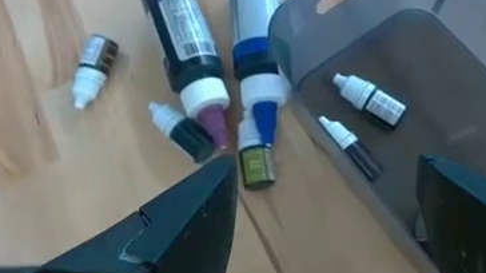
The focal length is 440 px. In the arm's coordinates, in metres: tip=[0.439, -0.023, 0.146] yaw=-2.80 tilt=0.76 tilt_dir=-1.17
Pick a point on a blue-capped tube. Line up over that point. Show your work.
Blue-capped tube: pixel (254, 14)
Going straight down, the gripper lands at: (330, 242)
Offset right in the image: about -0.044 m
Offset up in the image: about 0.131 m
Image right, in the arm's axes = (cos(yaw), sin(yaw)) = (cos(-2.80), sin(-2.80)) = (-0.942, -0.335)
Image up, in the arm's axes = (-sin(yaw), cos(yaw)) = (0.335, -0.942)
Move = offset right * image right + offset up * image up = -0.044 * (-0.942, -0.335) + 0.131 * (0.335, -0.942) = (0.085, -0.109) m
Target = tip + move = (0.439, -0.023) + (0.085, -0.109) = (0.524, -0.132) m
Distance to move = sqrt(0.085^2 + (-0.109)^2) = 0.138 m
Lined up already (within 0.02 m)? 0.138 >= 0.02, so no
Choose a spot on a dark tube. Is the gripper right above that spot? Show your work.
Dark tube: pixel (179, 14)
Going straight down, the gripper lands at: (330, 242)
Offset right in the image: about -0.090 m
Offset up in the image: about 0.132 m
Image right, in the arm's axes = (cos(yaw), sin(yaw)) = (cos(-2.80), sin(-2.80)) = (-0.942, -0.335)
Image up, in the arm's axes = (-sin(yaw), cos(yaw)) = (0.335, -0.942)
Move = offset right * image right + offset up * image up = -0.090 * (-0.942, -0.335) + 0.132 * (0.335, -0.942) = (0.129, -0.094) m
Target = tip + move = (0.439, -0.023) + (0.129, -0.094) = (0.568, -0.117) m
Distance to move = sqrt(0.129^2 + (-0.094)^2) = 0.160 m
Lined up (within 0.02 m)? 0.160 >= 0.02, so no
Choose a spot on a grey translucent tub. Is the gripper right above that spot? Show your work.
Grey translucent tub: pixel (471, 66)
Going straight down, the gripper lands at: (330, 242)
Offset right in the image: about 0.098 m
Offset up in the image: about 0.113 m
Image right, in the arm's axes = (cos(yaw), sin(yaw)) = (cos(-2.80), sin(-2.80)) = (-0.942, -0.335)
Image up, in the arm's axes = (-sin(yaw), cos(yaw)) = (0.335, -0.942)
Move = offset right * image right + offset up * image up = 0.098 * (-0.942, -0.335) + 0.113 * (0.335, -0.942) = (-0.054, -0.139) m
Target = tip + move = (0.439, -0.023) + (-0.054, -0.139) = (0.385, -0.162) m
Distance to move = sqrt((-0.054)^2 + (-0.139)^2) = 0.149 m
Lined up (within 0.02 m)? 0.149 >= 0.02, so no
